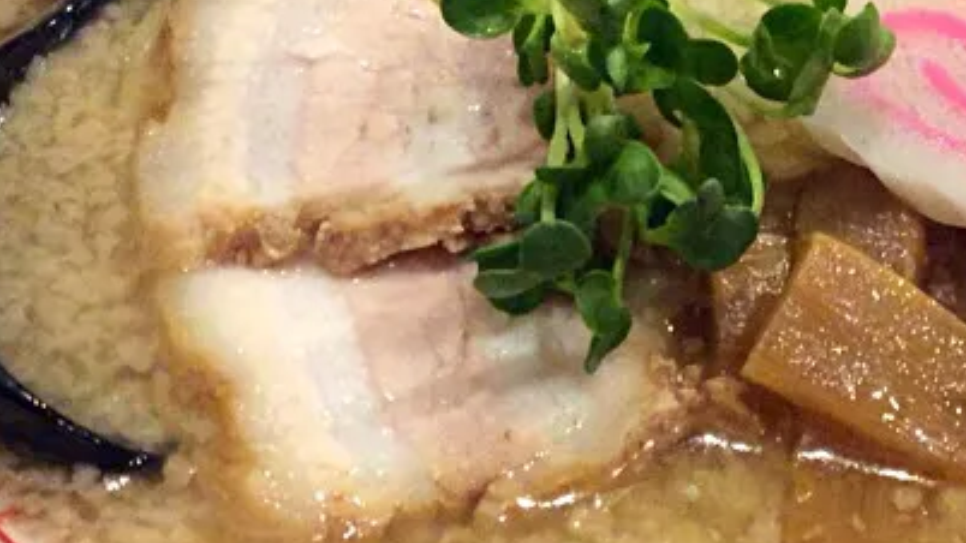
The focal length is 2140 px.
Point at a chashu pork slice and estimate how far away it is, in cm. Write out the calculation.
Position in the image: (402, 390)
Endpoints: (181, 356), (662, 414)
Size in the image = sqrt((662 - 181)^2 + (414 - 356)^2) = 484 px
Actual size: about 5.1 cm
Depth = focal length * actual size / size in the image = 2140 * 5.1 / 484 = 22.5 cm
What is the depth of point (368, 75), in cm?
24.2
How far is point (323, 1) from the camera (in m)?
0.25
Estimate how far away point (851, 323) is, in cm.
21.9
